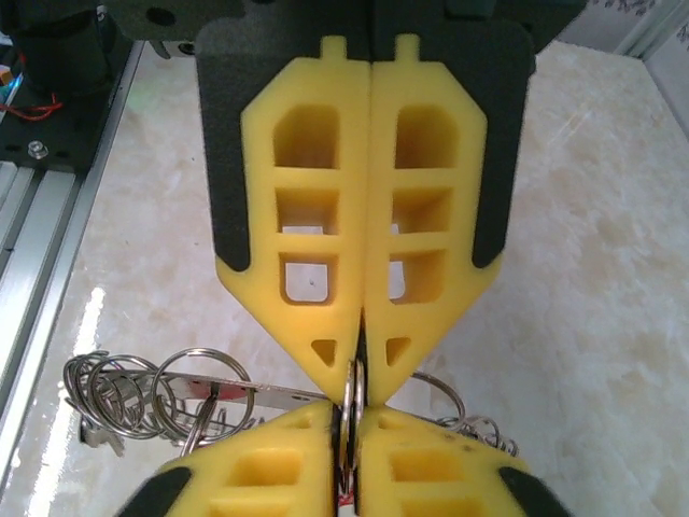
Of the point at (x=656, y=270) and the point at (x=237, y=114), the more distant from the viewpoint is the point at (x=656, y=270).
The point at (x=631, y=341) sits 39.0 cm from the camera.
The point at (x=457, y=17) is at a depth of 6.7 cm.
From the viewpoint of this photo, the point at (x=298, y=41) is 6.5 cm away.
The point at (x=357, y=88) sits 6.7 cm from the camera.
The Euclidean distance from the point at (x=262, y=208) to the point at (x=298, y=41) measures 2.7 cm.
